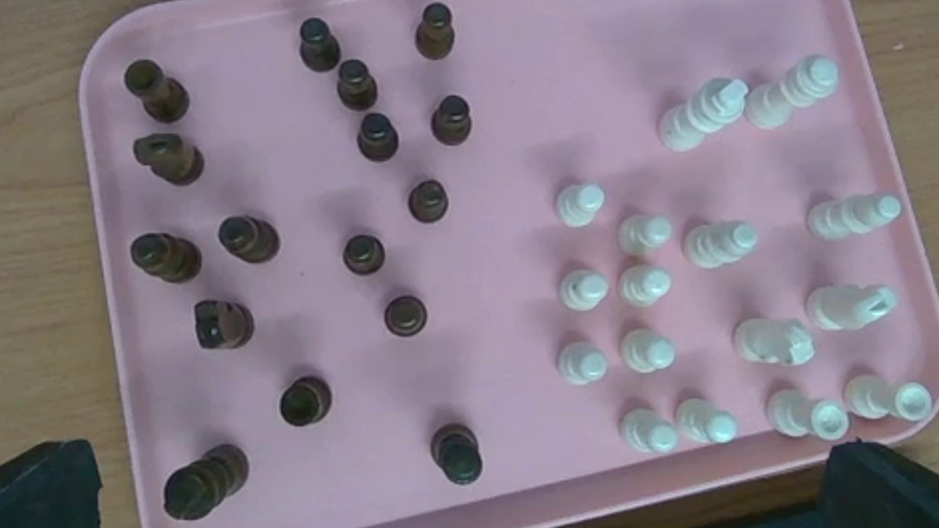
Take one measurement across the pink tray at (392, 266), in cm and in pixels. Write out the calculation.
True span ≈ 30.8 cm
Edge pixels: (112, 318), (902, 174)
Apparent span = √((902 − 112)² + (318 − 174)²) = 803 px
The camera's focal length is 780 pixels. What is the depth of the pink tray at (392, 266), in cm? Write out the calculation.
Depth = focal length × true span ÷ apparent span = 780 × 30.8 ÷ 803 = 29.9 cm
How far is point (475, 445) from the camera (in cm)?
27.5
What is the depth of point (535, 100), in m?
0.314
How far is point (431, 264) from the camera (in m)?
0.301
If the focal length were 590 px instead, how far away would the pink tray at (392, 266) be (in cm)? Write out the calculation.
Depth = focal length × true span ÷ apparent span = 590 × 30.8 ÷ 803 = 22.6 cm
